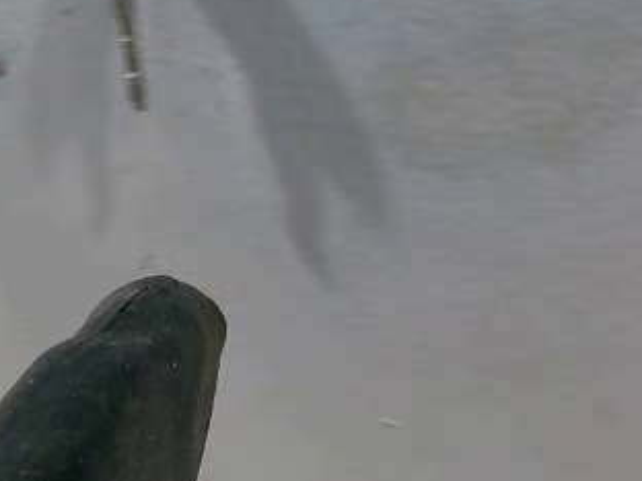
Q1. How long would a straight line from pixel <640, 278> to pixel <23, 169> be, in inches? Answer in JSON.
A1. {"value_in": 8.2}

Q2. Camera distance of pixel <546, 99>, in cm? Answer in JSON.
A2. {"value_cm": 20.2}

